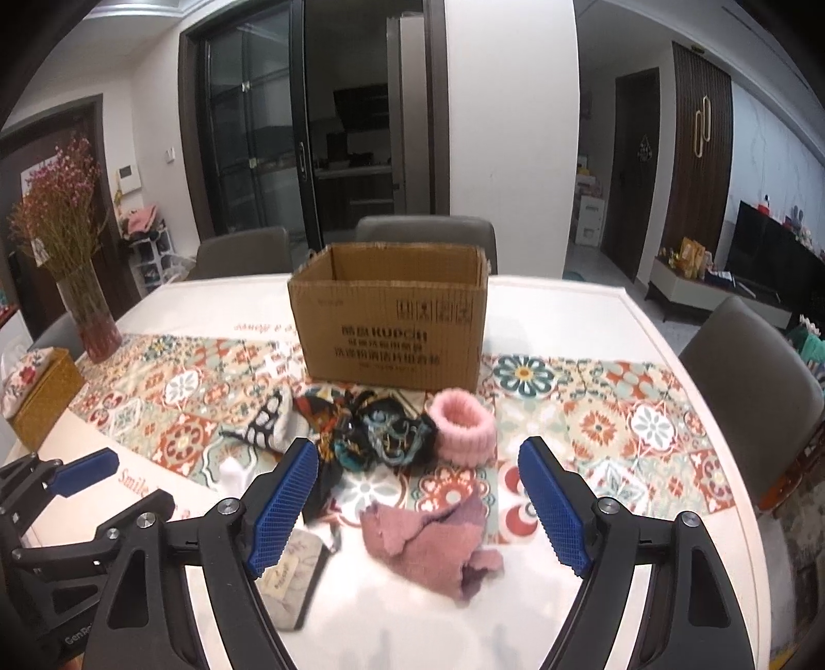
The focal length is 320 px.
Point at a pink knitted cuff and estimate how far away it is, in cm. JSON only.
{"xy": [465, 440], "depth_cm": 29.6}
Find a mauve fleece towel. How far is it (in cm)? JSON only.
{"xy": [433, 550], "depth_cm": 22.0}
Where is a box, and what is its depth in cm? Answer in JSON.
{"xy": [382, 315], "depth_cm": 34.8}
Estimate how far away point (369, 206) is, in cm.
320.7
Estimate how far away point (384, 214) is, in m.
3.23
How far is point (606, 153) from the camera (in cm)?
255.4
